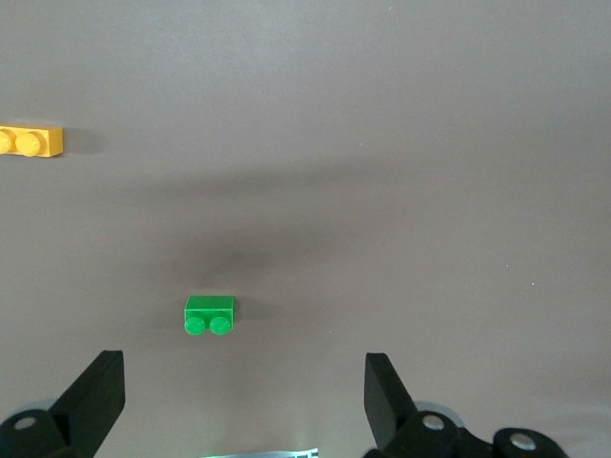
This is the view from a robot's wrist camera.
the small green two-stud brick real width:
44 mm
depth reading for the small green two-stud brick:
545 mm
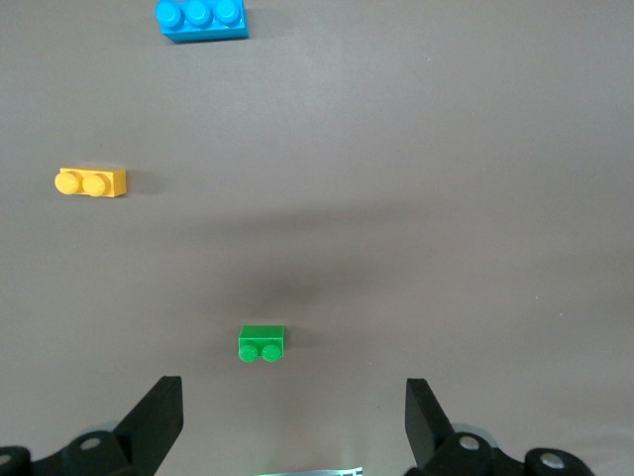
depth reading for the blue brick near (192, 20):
416 mm
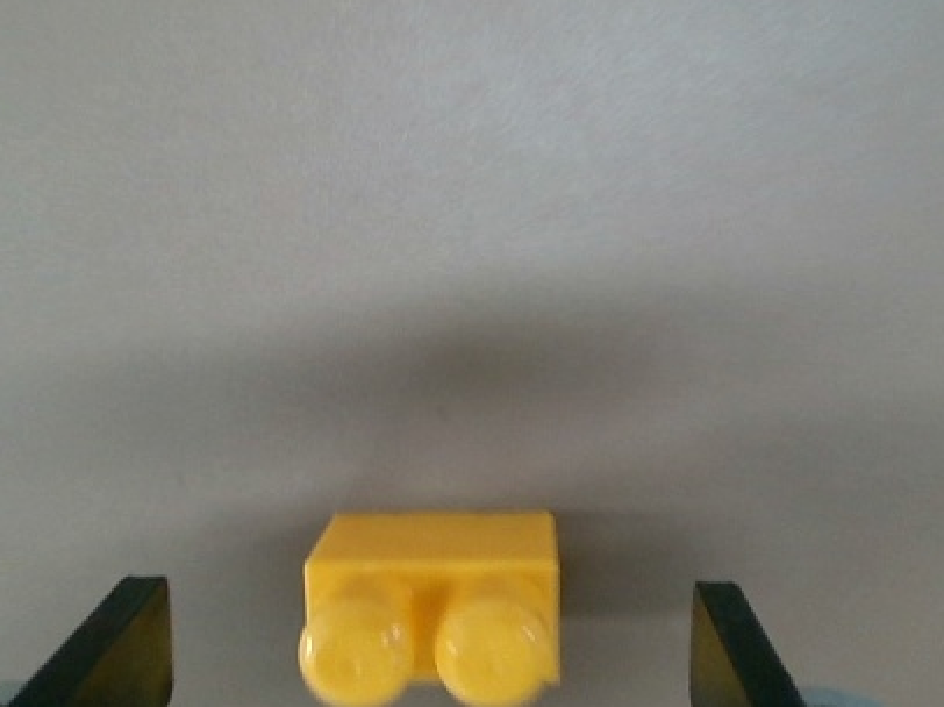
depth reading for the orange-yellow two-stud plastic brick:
214 mm
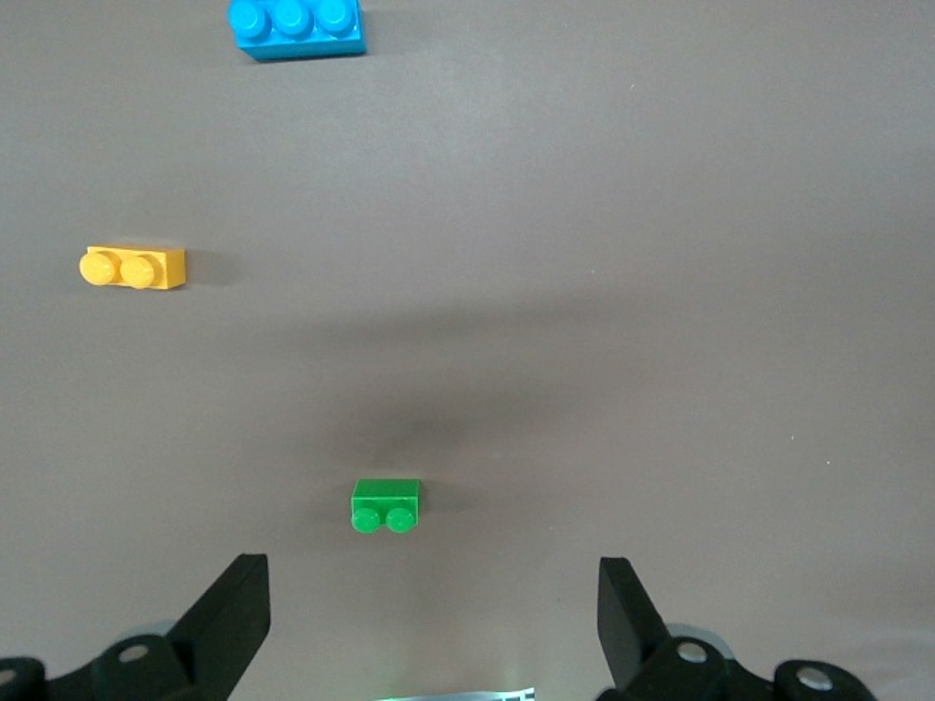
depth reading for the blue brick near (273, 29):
423 mm
